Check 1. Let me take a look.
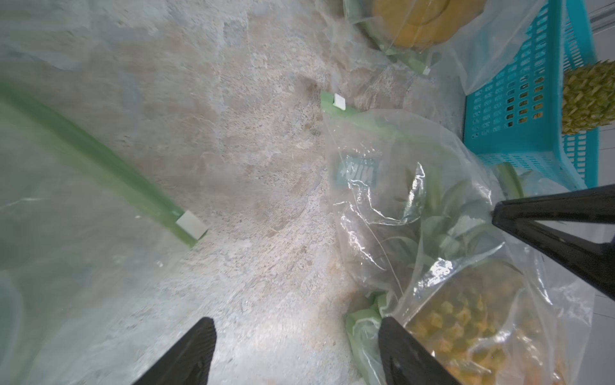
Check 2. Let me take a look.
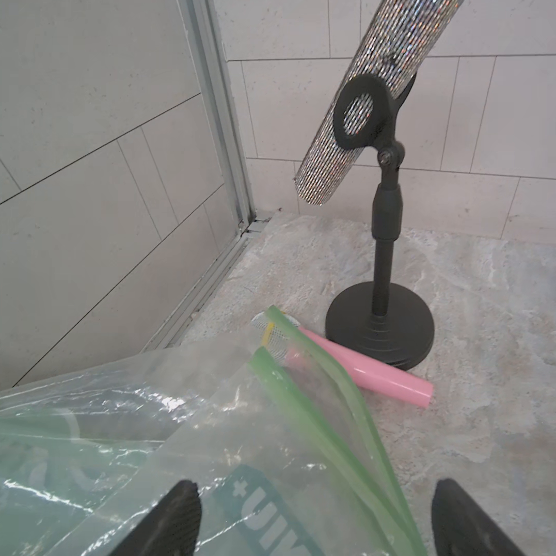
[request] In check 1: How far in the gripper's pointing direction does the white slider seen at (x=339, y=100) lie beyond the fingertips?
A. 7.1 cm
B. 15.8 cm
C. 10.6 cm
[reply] B
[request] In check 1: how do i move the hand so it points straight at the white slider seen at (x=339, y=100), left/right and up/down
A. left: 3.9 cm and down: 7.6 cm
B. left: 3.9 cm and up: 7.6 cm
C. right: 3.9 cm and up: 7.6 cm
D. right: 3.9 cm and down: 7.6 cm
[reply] C
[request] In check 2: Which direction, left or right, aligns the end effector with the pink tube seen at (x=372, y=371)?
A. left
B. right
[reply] B
